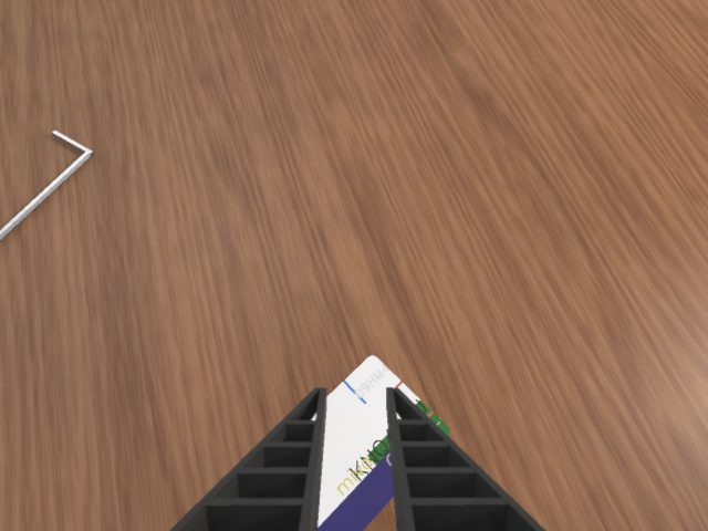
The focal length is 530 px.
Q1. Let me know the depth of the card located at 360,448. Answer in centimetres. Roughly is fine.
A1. About 25 cm.

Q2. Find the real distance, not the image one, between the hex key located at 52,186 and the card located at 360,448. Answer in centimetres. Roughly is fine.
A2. About 23 cm.

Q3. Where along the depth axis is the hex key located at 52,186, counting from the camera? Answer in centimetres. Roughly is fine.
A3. About 31 cm.

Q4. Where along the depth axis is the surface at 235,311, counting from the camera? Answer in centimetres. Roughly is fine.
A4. About 28 cm.

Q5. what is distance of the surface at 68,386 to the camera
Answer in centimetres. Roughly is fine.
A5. About 26 cm.

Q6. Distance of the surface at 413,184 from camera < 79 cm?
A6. Yes.

